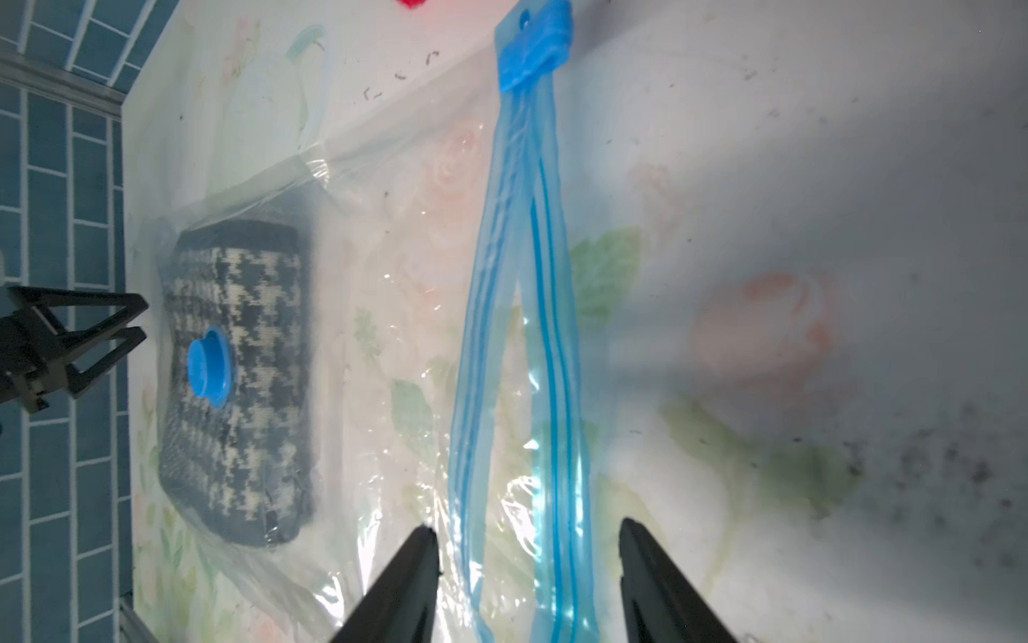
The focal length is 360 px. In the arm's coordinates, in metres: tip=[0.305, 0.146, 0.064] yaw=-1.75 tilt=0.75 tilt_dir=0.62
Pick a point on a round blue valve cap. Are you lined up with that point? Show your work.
Round blue valve cap: pixel (209, 351)
Where the gripper would land if lowered vertically: (596, 477)
Gap right in the image ~ -0.241 m
Gap up in the image ~ 0.042 m
Image right, in the arm's axes = (cos(yaw), sin(yaw)) = (cos(-1.75), sin(-1.75)) = (-0.178, -0.984)
Image up, in the arm's axes = (-sin(yaw), cos(yaw)) = (0.984, -0.178)
Move = gap right * image right + gap up * image up = -0.241 * (-0.178, -0.984) + 0.042 * (0.984, -0.178) = (0.084, 0.230) m
New position = tip + move = (0.305, 0.146) + (0.084, 0.230) = (0.389, 0.376) m
Distance to move = sqrt(0.084**2 + 0.230**2) = 0.245 m
Lined up (within 0.02 m)? 0.245 >= 0.02, so no
